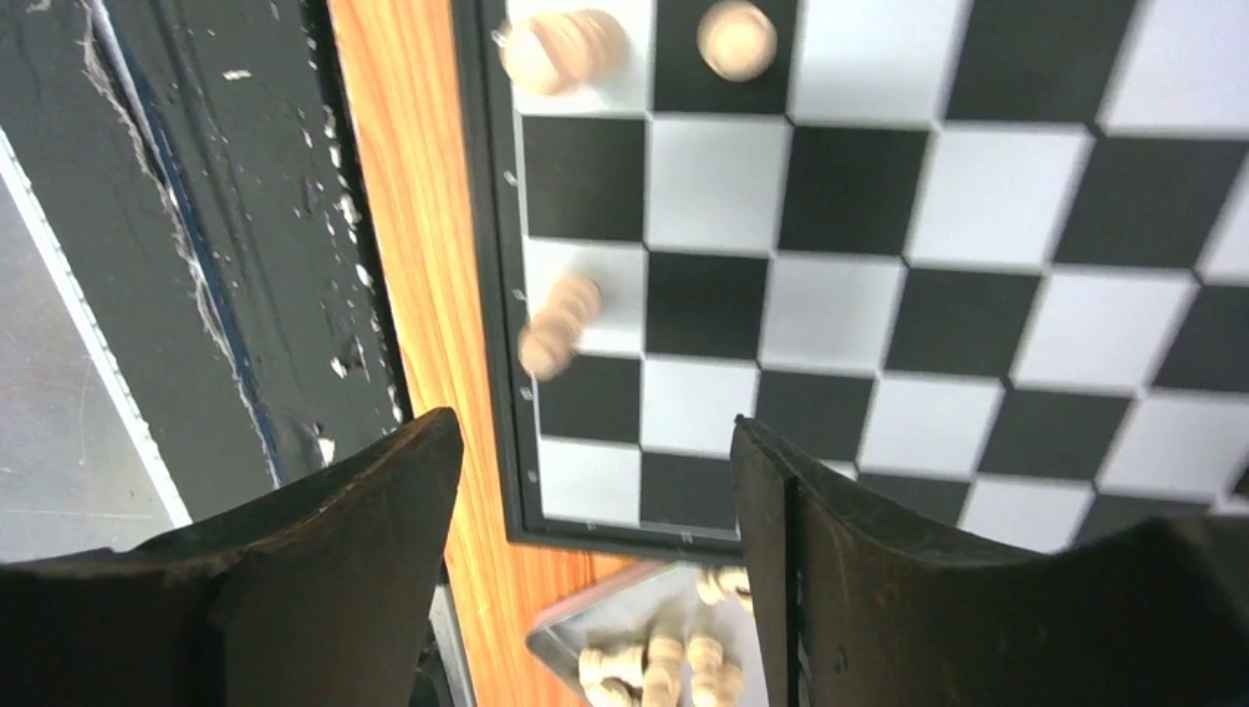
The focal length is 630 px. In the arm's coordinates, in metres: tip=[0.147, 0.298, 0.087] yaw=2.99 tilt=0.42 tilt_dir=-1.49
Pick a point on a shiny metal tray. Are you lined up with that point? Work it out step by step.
Shiny metal tray: at (609, 617)
Where the gripper would land: (618, 333)
Error right in the picture ≈ -0.009 m
Error up in the picture ≈ -0.155 m
Picture right, in the arm's axes = (cos(yaw), sin(yaw)) = (cos(2.99), sin(2.99)) = (-0.989, 0.151)
Picture up, in the arm's axes = (-sin(yaw), cos(yaw)) = (-0.151, -0.989)
Move = error right × picture right + error up × picture up = -0.009 × (-0.989, 0.151) + (-0.155) × (-0.151, -0.989) = (0.032, 0.152) m
New position = tip + move = (0.147, 0.298) + (0.032, 0.152) = (0.179, 0.450) m
Distance to move = √(0.032² + 0.152²) = 0.155 m
Lined up (within 0.02 m)? 0.155 ≥ 0.02, so no
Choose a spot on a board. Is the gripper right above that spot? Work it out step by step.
Board: at (903, 236)
Where the gripper would land: (618, 333)
Error right in the picture ≈ 0.077 m
Error up in the picture ≈ 0.034 m
Picture right, in the arm's axes = (cos(yaw), sin(yaw)) = (cos(2.99), sin(2.99)) = (-0.989, 0.151)
Picture up, in the arm's axes = (-sin(yaw), cos(yaw)) = (-0.151, -0.989)
Move = error right × picture right + error up × picture up = 0.077 × (-0.989, 0.151) + 0.034 × (-0.151, -0.989) = (-0.081, -0.022) m
New position = tip + move = (0.147, 0.298) + (-0.081, -0.022) = (0.066, 0.276) m
Distance to move = √((-0.081)² + (-0.022)²) = 0.084 m
Lined up (within 0.02 m)? 0.084 ≥ 0.02, so no
